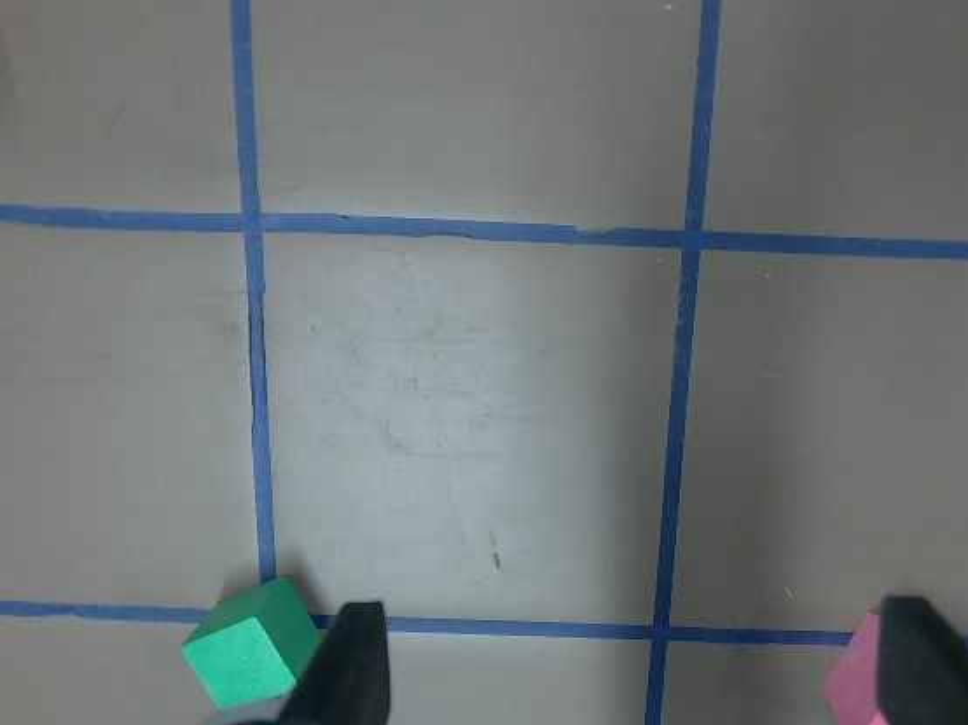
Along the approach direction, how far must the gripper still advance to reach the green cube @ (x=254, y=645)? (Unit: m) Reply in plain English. The fingertips would draw even with the green cube @ (x=254, y=645) after a forward move of 0.260 m.
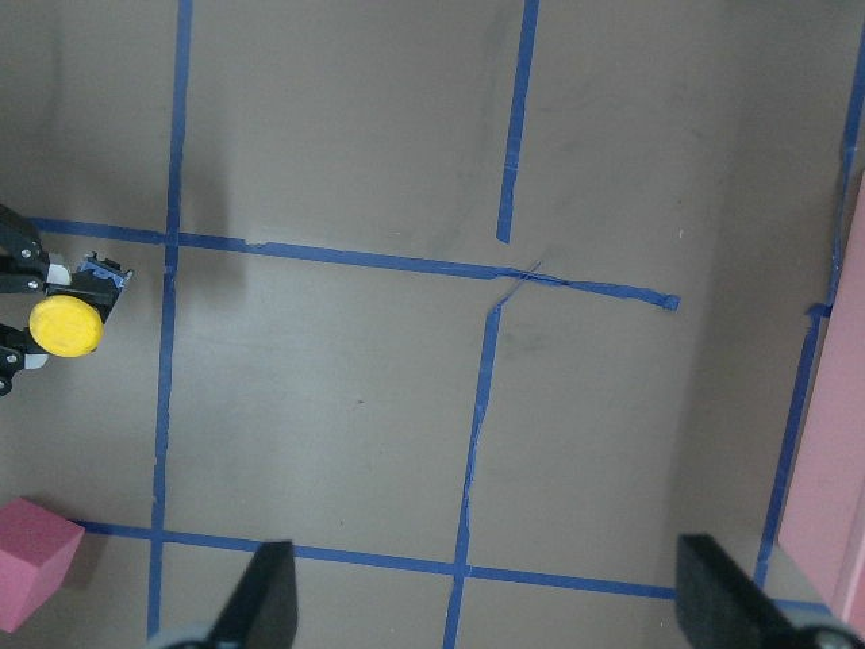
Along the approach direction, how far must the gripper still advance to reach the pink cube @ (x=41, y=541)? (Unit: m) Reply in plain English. The fingertips would draw even with the pink cube @ (x=41, y=541) after a forward move of 0.292 m.
